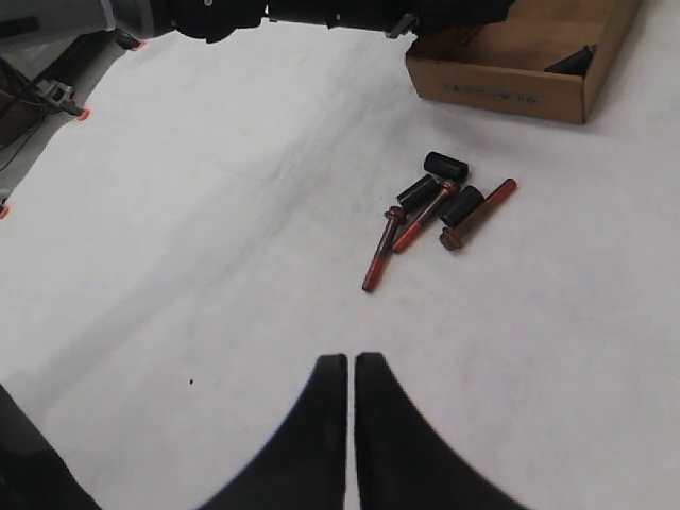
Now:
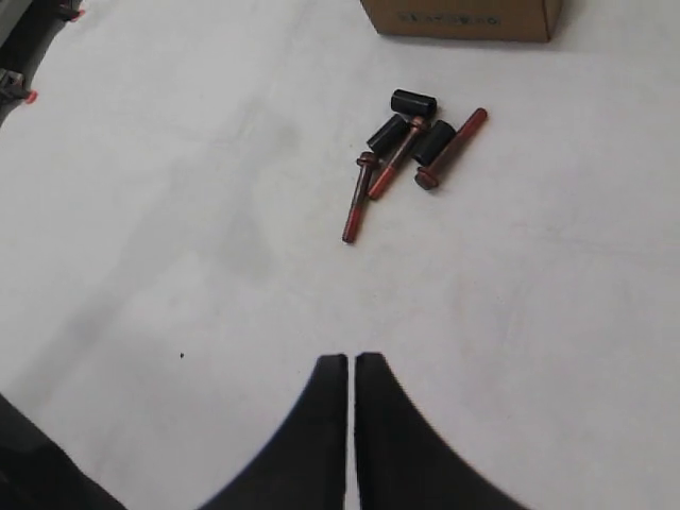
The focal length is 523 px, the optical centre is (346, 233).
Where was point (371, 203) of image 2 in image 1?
[394, 256]
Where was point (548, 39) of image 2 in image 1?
[583, 122]
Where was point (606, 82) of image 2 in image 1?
[635, 170]
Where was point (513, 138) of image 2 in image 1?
[540, 212]
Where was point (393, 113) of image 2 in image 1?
[425, 173]
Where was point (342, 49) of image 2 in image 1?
[384, 107]
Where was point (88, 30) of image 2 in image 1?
[147, 60]
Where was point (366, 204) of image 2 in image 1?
[388, 256]
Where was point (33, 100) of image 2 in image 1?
[85, 118]
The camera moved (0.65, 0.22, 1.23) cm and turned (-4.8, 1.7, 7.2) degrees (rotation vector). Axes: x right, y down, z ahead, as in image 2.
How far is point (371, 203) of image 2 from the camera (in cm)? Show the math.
Same point in image 1: (394, 256)
Lens distortion: small
Without the rotation = (394, 256) rotated by (4.8, -1.7, -7.2) degrees = (378, 207)
Disparity in x = 378 - 371 = 7 px, too small to triangulate
Depth by eye: about 40.5 cm
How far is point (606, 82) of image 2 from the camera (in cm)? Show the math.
Same point in image 1: (635, 170)
Lens distortion: small
Without the rotation = (635, 170) rotated by (4.8, -1.7, -7.2) degrees = (607, 91)
Disparity in y = 91 - 82 = 9 px, too small to triangulate
Depth by eye: about 36.0 cm
